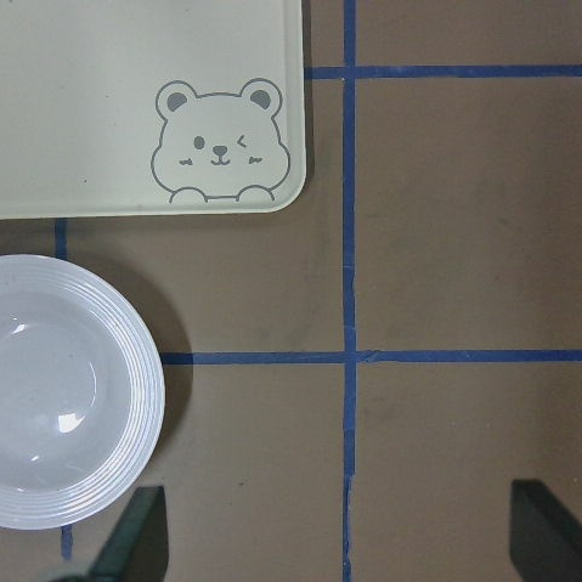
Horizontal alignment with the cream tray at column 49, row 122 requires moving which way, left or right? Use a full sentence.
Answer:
To grasp the cream tray at column 49, row 122, the jaws have to slide left.
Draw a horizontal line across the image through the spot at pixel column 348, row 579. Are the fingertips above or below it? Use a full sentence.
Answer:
The fingertips appear above the spot at pixel column 348, row 579 in the image.
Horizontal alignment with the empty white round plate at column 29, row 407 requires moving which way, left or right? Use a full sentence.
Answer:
To grasp the empty white round plate at column 29, row 407, the jaws have to slide left.
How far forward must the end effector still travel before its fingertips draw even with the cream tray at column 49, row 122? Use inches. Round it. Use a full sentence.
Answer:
For the fingertips to be even with the cream tray at column 49, row 122, the arm must advance 13 inches.
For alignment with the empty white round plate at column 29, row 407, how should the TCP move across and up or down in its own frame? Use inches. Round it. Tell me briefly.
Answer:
Shift 9 inches to the left and 3 inches down.
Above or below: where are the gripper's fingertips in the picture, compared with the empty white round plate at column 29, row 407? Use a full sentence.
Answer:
In the picture, the gripper's fingertips are below the empty white round plate at column 29, row 407.
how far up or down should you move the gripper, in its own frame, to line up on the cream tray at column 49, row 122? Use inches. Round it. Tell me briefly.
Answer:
It's 7 inches up in the gripper's frame.
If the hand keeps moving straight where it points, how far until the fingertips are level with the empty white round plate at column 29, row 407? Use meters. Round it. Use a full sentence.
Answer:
Moving straight along its axis, the tool tip reaches the level of the empty white round plate at column 29, row 407 after 0.32 meters.
